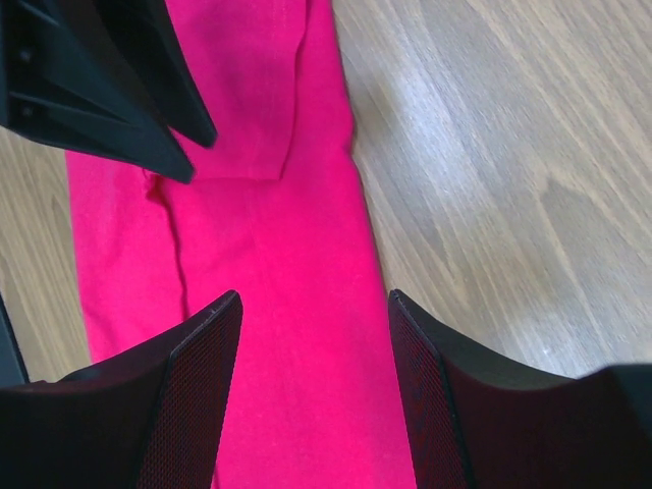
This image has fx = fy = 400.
Is the gripper going to be short of the pink cloth seen at (x=268, y=224) even after moving 60 mm in the direction it points? (Y/N)
Y

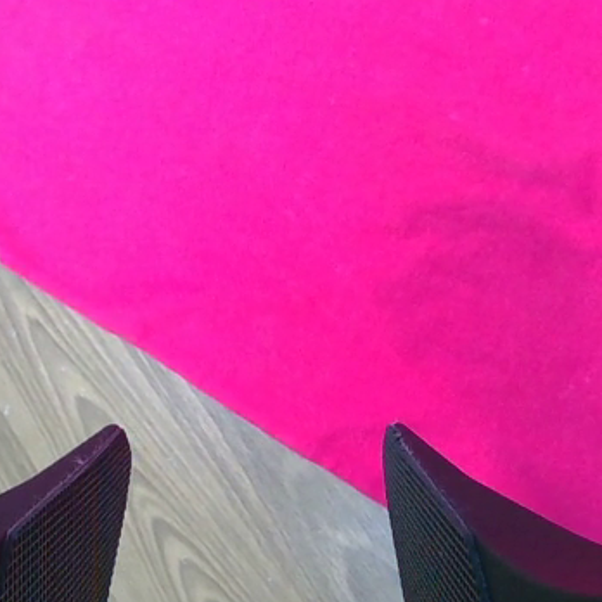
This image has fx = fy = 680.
Is the gripper going to be short of the pink cloth seen at (x=485, y=191) even after moving 62 mm in the direction it points? (Y/N)
Y

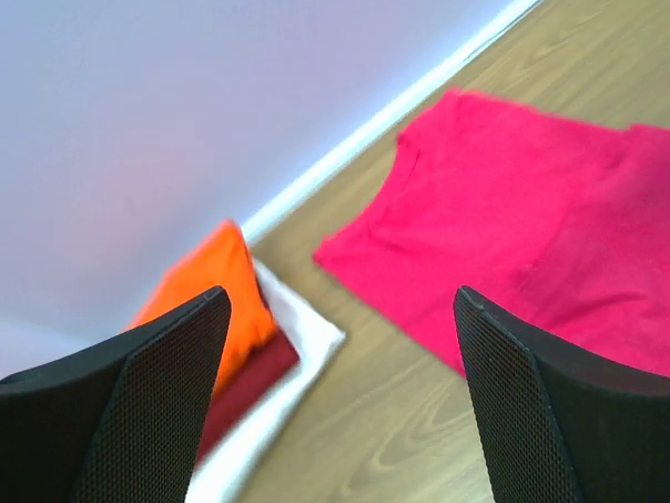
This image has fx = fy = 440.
Is the gripper going to be short of the pink-red cloth seen at (x=575, y=222) even after moving 390 mm in the direction it points? (Y/N)
N

